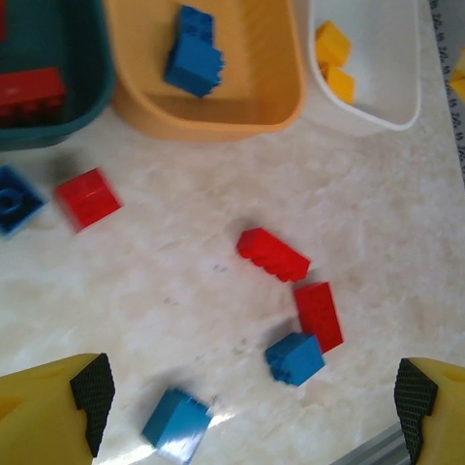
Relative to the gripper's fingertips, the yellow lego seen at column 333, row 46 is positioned 0.085 m right, 0.077 m up and 0.388 m forward.
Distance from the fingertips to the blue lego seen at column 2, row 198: 0.209 m.
